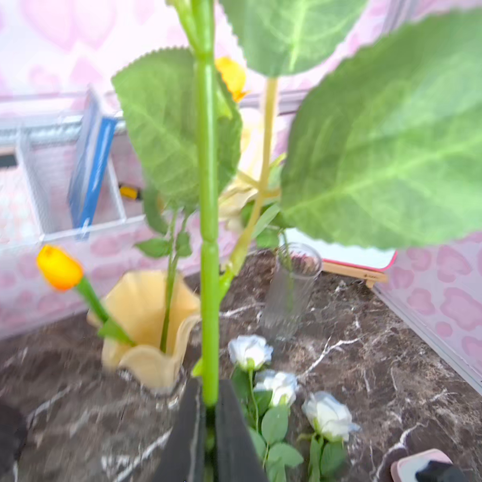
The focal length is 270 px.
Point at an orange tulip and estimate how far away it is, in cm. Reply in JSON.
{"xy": [59, 266], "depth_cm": 25.1}
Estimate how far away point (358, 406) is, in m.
0.485
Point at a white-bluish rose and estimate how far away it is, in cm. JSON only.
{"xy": [329, 415], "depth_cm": 42.8}
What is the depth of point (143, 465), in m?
0.419
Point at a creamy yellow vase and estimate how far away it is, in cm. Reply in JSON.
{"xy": [134, 302], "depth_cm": 41.0}
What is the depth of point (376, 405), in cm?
48.7
